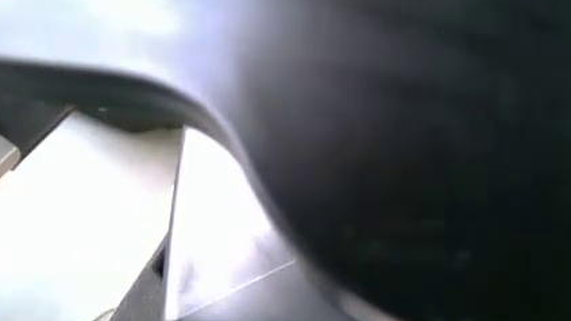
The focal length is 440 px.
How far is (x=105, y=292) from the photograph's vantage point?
1.312 meters

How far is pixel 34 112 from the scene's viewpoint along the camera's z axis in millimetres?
548

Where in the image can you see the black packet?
(446,128)

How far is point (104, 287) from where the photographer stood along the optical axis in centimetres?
132.3

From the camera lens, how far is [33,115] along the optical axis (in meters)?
0.548

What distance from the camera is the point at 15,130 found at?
1.729 feet
